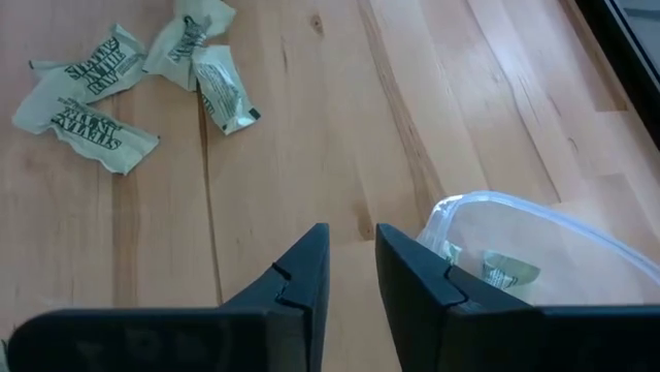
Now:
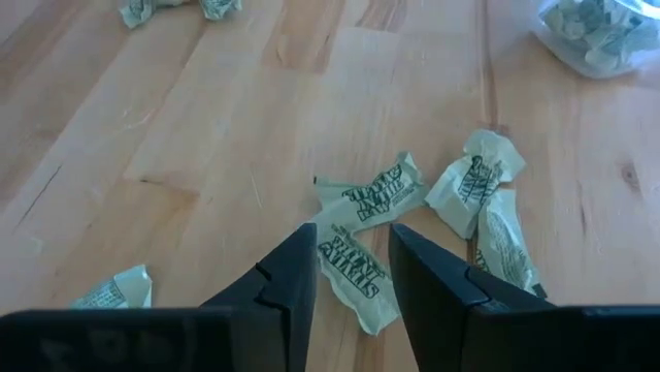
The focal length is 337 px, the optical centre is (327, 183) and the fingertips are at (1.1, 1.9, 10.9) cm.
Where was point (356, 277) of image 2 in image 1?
[98, 137]
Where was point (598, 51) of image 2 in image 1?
out of view
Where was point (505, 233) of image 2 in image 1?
[219, 77]
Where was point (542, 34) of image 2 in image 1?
out of view
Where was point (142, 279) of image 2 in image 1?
out of view
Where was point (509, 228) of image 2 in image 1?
[223, 73]
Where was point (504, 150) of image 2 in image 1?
[209, 3]
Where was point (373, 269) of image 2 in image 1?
[109, 125]
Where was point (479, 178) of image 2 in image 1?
[192, 36]
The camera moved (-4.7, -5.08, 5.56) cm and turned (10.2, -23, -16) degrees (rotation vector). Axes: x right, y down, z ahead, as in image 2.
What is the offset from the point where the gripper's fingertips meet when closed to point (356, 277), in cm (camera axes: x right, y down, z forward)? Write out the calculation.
Match in image 1: (98, 137)
Lens distortion: small
With the camera's turn undone = (98, 137) rotated by (-10.2, 23, 16) degrees = (271, 166)
Disparity in y = 166 - 277 = -111 px
Pixels from centre = 166 - 183 = -17 px
Depth = (focal length * move down - pixels from centre * move ahead) / disparity = (337 * (-5.08) - (-17) * 5.56) / (-111) = (-1711.96 - (-94.52)) / (-111) = -1617.44 / (-111) = 14.6 cm
Right of the camera = (x - centre x) * depth / focal length = (356 - 327) * 14.6 / 337 = 1.3 cm
Down from the camera = (y - centre y) * depth / focal length = (277 - 183) * 14.6 / 337 = 4.1 cm
Offset = (right, down, depth) - fingertips = (1.3, 4.1, 14.6) - (1.1, 1.9, 10.9) = (0.2, 2.2, 3.7) cm
Would the fingertips close on that exact spot? no
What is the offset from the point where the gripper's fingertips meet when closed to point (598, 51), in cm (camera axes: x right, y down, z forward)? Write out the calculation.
Match in image 1: out of view, so can't triangulate
Depth by eye ≈ 19.6 cm
Right of the camera ≈ 16.0 cm
Down from the camera ≈ -7.8 cm
Offset = (right, down, depth) - fingertips = (16.0, -7.8, 19.6) - (1.1, 1.9, 10.9) = (14.9, -9.7, 8.7) cm
Would the fingertips close on that exact spot? no
